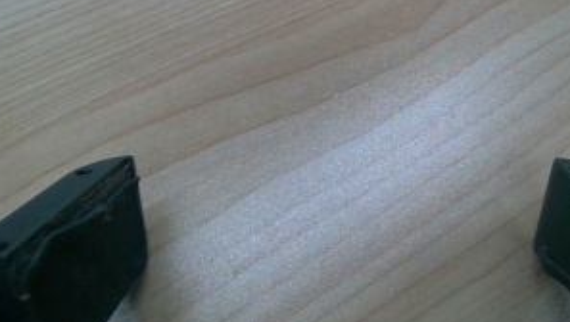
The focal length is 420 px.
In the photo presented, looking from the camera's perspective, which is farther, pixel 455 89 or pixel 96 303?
pixel 455 89

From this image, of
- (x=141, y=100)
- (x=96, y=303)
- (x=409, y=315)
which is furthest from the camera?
(x=141, y=100)

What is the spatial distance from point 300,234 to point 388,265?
2.8 centimetres

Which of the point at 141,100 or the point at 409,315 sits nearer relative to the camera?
the point at 409,315

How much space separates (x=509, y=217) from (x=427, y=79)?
0.053m

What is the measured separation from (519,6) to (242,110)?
0.357ft

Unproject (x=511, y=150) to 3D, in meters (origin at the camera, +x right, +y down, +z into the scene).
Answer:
(0.073, -0.003, 0.130)

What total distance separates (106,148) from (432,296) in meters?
0.111

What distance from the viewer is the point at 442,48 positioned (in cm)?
14.5

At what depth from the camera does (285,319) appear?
4.58 inches

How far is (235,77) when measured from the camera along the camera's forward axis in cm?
14.5

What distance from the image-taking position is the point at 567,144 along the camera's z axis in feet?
0.425

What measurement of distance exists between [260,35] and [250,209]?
0.064m

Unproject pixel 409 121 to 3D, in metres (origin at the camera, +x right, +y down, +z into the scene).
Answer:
(0.041, -0.013, 0.135)

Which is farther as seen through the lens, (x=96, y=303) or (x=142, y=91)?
(x=142, y=91)

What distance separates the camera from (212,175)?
13.3cm

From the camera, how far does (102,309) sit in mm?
81

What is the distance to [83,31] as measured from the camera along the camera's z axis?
15.6 cm

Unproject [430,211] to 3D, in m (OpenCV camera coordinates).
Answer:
(0.045, 0.016, 0.124)

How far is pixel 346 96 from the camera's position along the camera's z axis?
0.459ft

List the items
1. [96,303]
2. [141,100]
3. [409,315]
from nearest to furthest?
[96,303] → [409,315] → [141,100]

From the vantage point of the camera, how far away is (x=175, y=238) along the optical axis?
126 millimetres

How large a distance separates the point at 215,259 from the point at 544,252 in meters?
0.087
